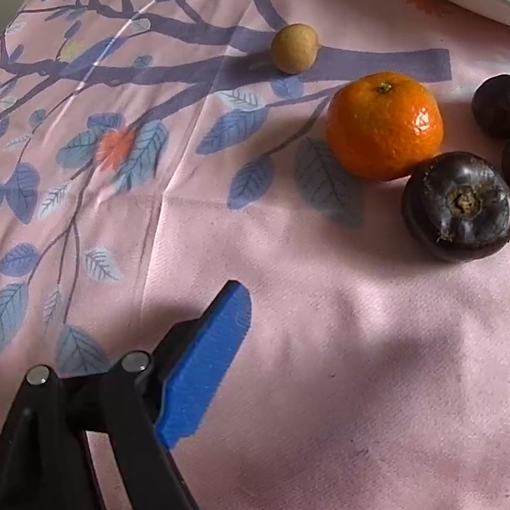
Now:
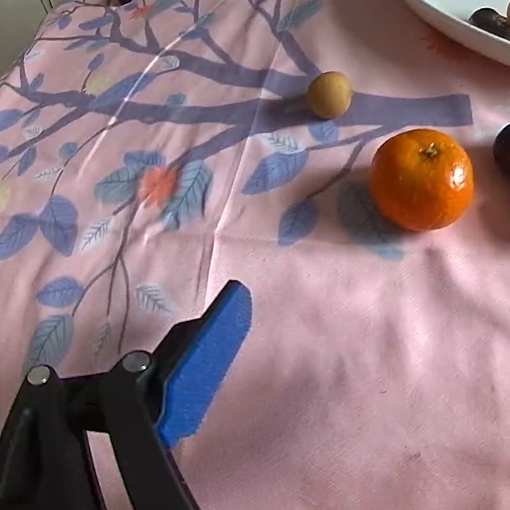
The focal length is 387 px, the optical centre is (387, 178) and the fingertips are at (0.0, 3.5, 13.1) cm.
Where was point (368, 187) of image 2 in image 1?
[327, 142]
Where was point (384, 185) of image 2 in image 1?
[340, 131]
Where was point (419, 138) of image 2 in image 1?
[378, 78]
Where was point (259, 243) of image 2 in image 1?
[209, 205]
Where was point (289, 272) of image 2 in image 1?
[237, 237]
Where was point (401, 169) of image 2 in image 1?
[355, 107]
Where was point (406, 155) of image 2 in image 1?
[359, 93]
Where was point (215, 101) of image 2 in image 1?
[180, 60]
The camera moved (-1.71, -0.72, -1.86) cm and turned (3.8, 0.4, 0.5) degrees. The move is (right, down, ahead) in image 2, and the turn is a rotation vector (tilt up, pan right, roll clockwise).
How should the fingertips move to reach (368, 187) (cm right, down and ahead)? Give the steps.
In image 1: (327, 142)
Lens distortion: small
Corrected for the turn = (327, 142) rotated by (-3.8, -0.4, -0.5) degrees = (324, 168)
Disparity in x = 324 - 368 = -44 px
Pixels from centre = 324 - 387 = -63 px
Depth = (focal length · move right - pixels from centre · move ahead) / disparity = (387 · (-1.71) - (-63) · (-1.86)) / (-44) = (-661.77 - 117.18) / (-44) = -778.95 / (-44) = 17.7 cm
Right of the camera = (x - centre x) · depth / focal length = (368 - 387) · 17.7 / 387 = -0.9 cm
Down from the camera = (y - centre y) · depth / focal length = (187 - 178) · 17.7 / 387 = 0.4 cm
From the fingertips = (right, down, depth) - fingertips = (-0.9, 0.4, 17.7) - (0.0, 3.5, 13.1) = (-0.9, -3.1, 4.6) cm
Between the fingers? no
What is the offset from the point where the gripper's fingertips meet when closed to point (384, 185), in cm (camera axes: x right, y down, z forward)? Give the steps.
In image 1: (340, 131)
Lens distortion: small
Corrected for the turn = (340, 131) rotated by (-3.8, -0.4, -0.5) degrees = (337, 157)
Disparity in x = 337 - 384 = -47 px
Pixels from centre = 337 - 387 = -50 px
Depth = (focal length · move right - pixels from centre · move ahead) / disparity = (387 · (-1.71) - (-50) · (-1.86)) / (-47) = (-661.77 - 93) / (-47) = -754.77 / (-47) = 16.1 cm
Right of the camera = (x - centre x) · depth / focal length = (384 - 387) · 16.1 / 387 = -0.1 cm
Down from the camera = (y - centre y) · depth / focal length = (185 - 178) · 16.1 / 387 = 0.3 cm
From the fingertips = (right, down, depth) - fingertips = (-0.1, 0.3, 16.1) - (0.0, 3.5, 13.1) = (-0.1, -3.2, 3.0) cm
Between the fingers? no
